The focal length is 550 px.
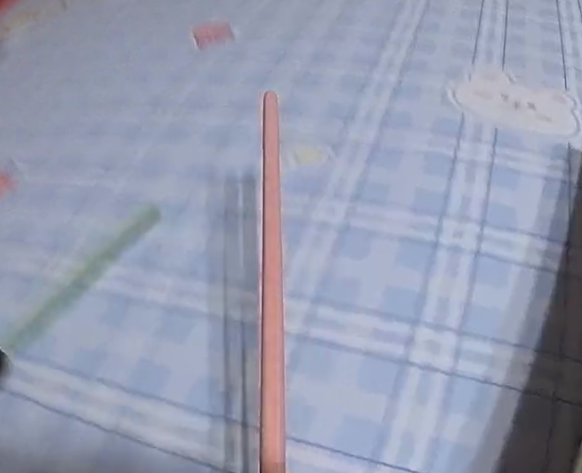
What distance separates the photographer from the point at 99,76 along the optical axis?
338 millimetres

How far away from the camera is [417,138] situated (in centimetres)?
24.6

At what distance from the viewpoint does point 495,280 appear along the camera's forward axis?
190mm

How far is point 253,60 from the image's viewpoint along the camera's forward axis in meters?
0.313

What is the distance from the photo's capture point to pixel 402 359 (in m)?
0.174

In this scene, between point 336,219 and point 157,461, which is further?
point 336,219

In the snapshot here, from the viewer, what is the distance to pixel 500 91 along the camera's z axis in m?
0.264

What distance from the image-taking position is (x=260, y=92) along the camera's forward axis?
0.947 ft

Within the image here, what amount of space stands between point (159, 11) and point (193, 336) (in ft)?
0.984

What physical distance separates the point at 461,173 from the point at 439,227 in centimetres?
3.3

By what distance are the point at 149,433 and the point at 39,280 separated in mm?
98

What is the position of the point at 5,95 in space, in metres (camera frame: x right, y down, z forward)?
(-0.204, -0.114, 0.357)

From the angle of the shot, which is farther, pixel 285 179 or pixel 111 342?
pixel 285 179

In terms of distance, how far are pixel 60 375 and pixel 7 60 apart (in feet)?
1.090

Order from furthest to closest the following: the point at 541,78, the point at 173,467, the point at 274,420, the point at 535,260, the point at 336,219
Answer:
the point at 541,78, the point at 336,219, the point at 535,260, the point at 173,467, the point at 274,420

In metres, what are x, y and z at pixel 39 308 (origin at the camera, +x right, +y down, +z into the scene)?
(-0.106, 0.027, 0.214)

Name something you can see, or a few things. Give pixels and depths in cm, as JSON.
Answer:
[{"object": "pink stick", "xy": [272, 264], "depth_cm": 16.9}]

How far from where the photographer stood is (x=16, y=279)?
22.8 centimetres
